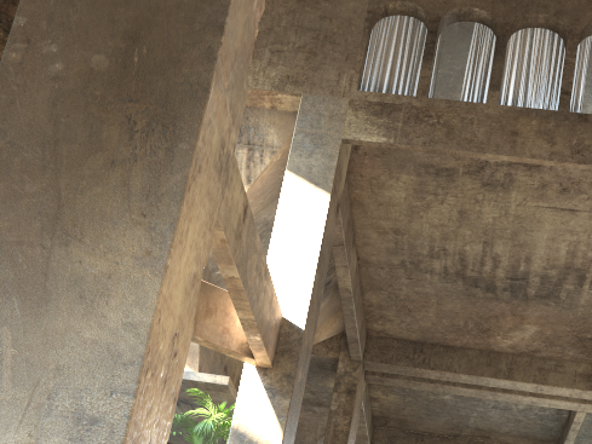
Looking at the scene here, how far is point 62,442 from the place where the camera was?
4.62m

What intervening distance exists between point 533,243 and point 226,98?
430 inches

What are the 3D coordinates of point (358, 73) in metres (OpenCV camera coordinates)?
(0.80, -1.81, 13.92)

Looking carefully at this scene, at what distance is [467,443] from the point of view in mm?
24275

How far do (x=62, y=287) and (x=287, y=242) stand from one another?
26.0 ft

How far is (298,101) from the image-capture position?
14008mm

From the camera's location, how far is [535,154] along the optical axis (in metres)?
13.1

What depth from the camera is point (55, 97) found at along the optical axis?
5.52 m

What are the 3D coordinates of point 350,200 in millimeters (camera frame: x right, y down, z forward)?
(797, -301, 15868)

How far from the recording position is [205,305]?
11.8 metres

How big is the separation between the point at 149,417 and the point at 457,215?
1123 cm

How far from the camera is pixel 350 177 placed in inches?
603

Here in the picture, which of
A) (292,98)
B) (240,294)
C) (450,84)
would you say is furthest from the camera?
(450,84)

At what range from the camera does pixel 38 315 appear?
4.94m

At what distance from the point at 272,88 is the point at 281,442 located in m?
4.65

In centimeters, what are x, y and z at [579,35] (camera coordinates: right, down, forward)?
(353, -227, 1382)

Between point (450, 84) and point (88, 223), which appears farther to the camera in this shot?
point (450, 84)

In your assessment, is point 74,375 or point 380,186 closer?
point 74,375

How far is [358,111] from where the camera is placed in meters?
13.6

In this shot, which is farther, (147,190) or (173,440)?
(173,440)

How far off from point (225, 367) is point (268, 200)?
3030 millimetres

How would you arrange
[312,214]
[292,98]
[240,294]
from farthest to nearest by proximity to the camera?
[292,98], [312,214], [240,294]

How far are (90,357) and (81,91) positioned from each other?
4.67 ft
